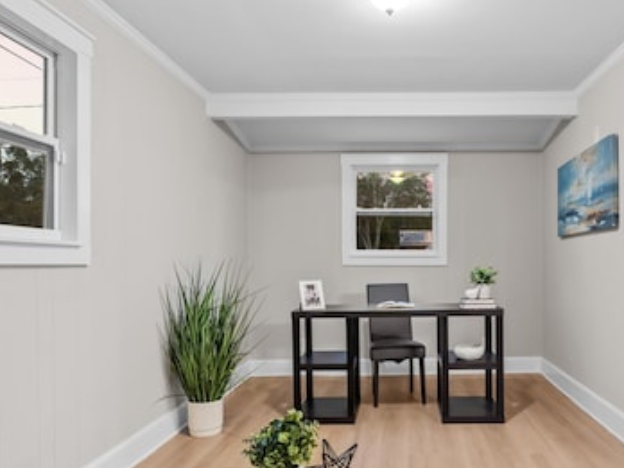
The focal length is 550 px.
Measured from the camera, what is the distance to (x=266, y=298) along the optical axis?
18.4 ft

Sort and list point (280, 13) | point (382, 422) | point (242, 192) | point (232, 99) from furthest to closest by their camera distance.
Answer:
1. point (242, 192)
2. point (232, 99)
3. point (382, 422)
4. point (280, 13)

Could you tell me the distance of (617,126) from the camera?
10.9 feet

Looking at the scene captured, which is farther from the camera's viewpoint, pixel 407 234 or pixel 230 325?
pixel 407 234

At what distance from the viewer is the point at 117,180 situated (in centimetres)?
314

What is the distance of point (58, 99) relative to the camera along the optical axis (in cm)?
280

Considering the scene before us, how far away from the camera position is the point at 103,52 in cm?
304

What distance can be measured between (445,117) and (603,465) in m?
2.83

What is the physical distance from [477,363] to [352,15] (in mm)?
2420

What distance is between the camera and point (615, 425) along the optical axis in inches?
127

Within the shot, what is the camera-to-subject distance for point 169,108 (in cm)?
382

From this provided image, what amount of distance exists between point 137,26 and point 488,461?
3120 millimetres

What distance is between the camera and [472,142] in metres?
5.26

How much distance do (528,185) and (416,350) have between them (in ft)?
7.12

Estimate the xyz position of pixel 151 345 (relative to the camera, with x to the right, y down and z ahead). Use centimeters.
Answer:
(-94, 67, 344)

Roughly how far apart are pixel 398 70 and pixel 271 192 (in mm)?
2208

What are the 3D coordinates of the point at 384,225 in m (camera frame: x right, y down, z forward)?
(0.76, -0.09, 5.57)

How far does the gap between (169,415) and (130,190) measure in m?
1.45

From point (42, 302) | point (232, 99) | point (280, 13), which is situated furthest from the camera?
point (232, 99)

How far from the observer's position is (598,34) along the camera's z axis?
3.06m

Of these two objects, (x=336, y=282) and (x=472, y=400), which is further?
(x=336, y=282)

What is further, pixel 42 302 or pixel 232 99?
pixel 232 99

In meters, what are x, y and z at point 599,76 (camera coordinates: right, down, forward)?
(1.99, -1.09, 3.60)
